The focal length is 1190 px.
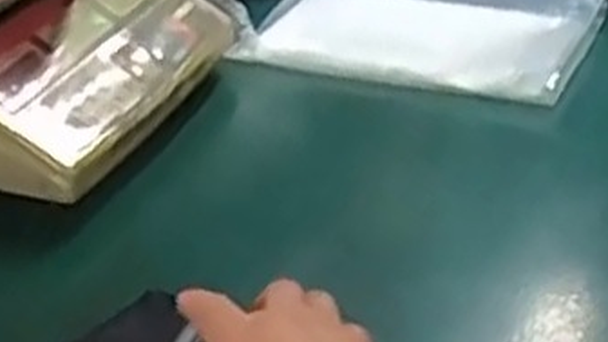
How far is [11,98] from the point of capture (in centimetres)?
70.1

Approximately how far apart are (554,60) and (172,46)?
10.76 inches

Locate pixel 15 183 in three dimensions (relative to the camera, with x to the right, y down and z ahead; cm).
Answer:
(-17.2, 0.7, 69.6)

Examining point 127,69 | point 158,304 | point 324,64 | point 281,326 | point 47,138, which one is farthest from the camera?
point 324,64

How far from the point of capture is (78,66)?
74.9 cm

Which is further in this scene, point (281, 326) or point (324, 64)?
point (324, 64)

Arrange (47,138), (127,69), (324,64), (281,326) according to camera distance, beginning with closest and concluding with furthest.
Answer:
(281,326)
(47,138)
(127,69)
(324,64)

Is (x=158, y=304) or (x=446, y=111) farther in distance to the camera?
(x=446, y=111)

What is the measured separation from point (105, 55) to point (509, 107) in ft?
0.936

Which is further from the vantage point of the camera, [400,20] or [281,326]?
[400,20]

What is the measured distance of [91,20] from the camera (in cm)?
80.8

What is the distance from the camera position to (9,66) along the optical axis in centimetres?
73.3

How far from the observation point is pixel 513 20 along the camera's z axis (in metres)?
0.944

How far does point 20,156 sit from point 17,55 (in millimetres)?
84

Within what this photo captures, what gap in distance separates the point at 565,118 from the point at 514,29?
0.096m

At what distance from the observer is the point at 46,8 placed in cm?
80.8

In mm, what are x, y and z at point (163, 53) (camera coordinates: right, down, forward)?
(-97, -81, 817)

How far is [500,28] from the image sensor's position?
934 mm

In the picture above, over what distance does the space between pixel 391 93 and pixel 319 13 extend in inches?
5.21

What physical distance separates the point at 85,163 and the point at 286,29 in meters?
0.308

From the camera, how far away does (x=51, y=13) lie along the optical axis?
807mm

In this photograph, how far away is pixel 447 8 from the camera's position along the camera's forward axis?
0.968m

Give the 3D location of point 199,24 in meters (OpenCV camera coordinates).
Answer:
(-0.076, -0.107, 0.867)
